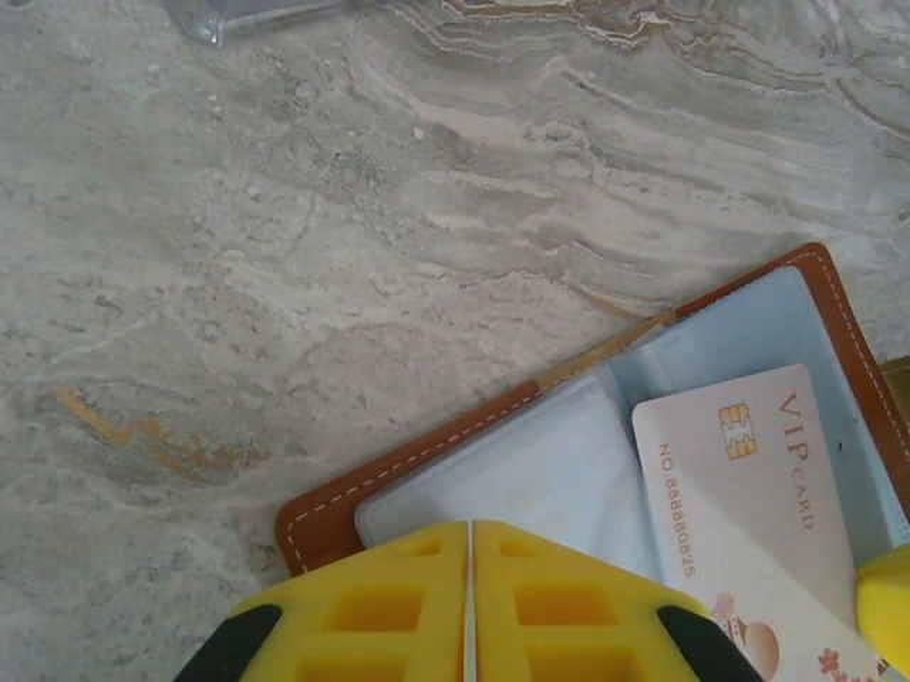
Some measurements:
Q1. Which way is the open card holder at column 570, row 455 from the fingertips, left or right, and how far? Answer in millimetres. Return JSON. Count left as positive.
A1. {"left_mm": -20}

